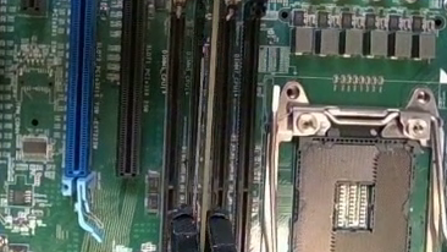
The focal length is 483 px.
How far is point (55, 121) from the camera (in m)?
0.200
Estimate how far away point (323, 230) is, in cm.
20.1
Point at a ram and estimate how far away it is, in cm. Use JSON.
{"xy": [207, 110], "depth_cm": 19.2}
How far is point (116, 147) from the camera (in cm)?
19.6
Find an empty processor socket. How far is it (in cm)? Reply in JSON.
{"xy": [356, 184], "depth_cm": 20.1}
